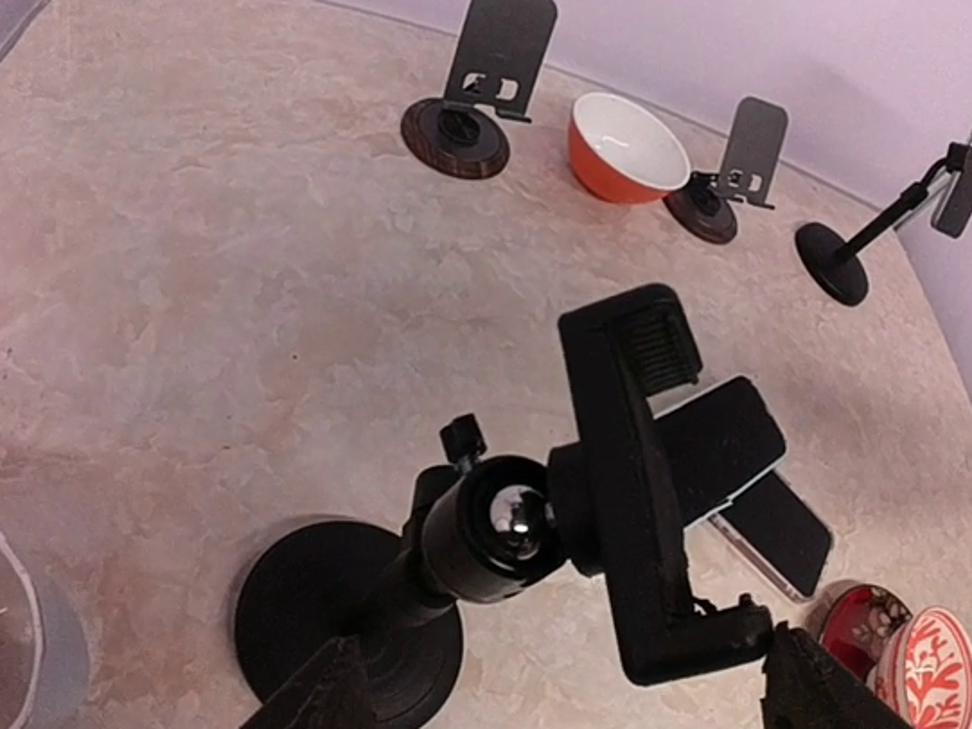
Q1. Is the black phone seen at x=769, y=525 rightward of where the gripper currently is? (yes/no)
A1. Yes.

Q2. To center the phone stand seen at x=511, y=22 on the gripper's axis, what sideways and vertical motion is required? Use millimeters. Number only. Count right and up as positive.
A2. [-33, 120]

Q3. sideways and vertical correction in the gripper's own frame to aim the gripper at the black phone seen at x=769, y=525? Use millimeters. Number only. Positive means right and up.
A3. [153, -213]

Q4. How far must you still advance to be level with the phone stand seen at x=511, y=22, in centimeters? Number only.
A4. 41.1

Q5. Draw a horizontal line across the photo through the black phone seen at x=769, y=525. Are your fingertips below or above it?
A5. Below.

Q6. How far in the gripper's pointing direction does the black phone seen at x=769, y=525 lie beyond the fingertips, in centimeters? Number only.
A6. 27.0

